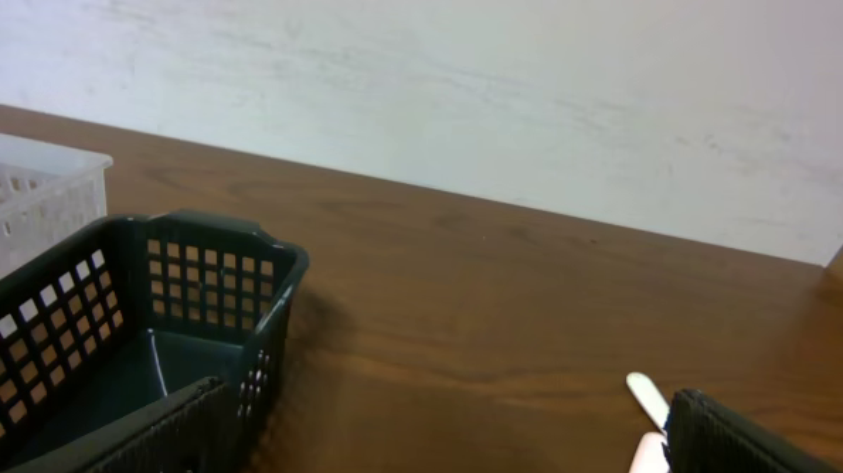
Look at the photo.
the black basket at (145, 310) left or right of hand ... Left.
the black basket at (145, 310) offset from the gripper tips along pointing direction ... 186 mm.
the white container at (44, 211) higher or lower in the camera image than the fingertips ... Higher.
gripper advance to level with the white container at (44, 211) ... 187 mm.
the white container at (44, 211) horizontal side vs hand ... Left.
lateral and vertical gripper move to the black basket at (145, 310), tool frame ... 202 mm to the left and 90 mm down.
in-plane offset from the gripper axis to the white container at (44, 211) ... 246 mm to the left and 21 mm down.
